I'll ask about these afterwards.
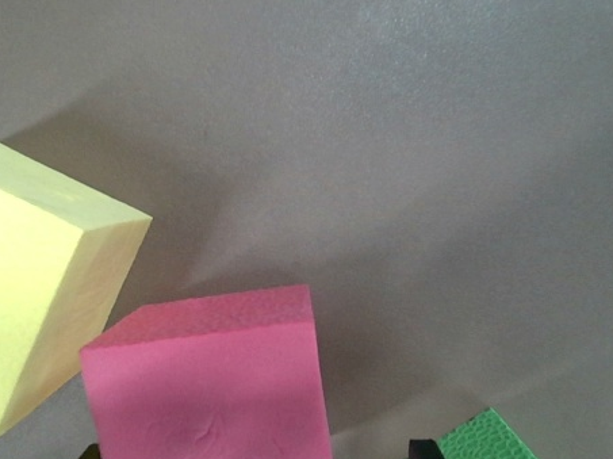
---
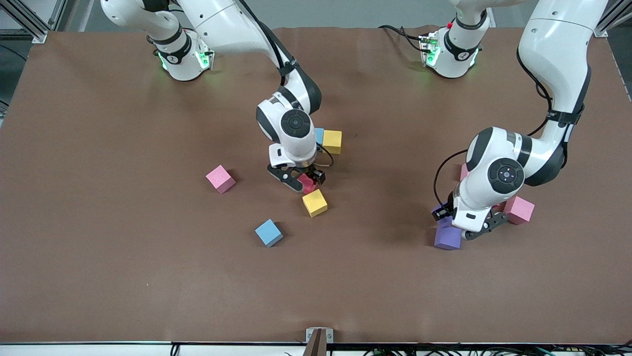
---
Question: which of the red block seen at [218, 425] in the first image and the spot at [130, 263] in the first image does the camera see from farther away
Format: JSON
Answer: {"result": "spot at [130, 263] in the first image"}

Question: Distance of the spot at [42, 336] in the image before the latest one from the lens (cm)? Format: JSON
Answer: {"result_cm": 12.7}

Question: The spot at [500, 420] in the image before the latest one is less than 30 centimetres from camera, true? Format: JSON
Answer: {"result": true}

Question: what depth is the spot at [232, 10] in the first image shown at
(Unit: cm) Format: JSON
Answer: {"result_cm": 18.0}

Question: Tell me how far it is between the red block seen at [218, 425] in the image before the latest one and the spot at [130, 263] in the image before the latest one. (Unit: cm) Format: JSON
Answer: {"result_cm": 7.7}

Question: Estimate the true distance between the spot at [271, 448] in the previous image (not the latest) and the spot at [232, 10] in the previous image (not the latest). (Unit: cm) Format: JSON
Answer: {"result_cm": 14.0}

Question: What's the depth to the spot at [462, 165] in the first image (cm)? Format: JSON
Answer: {"result_cm": 18.5}

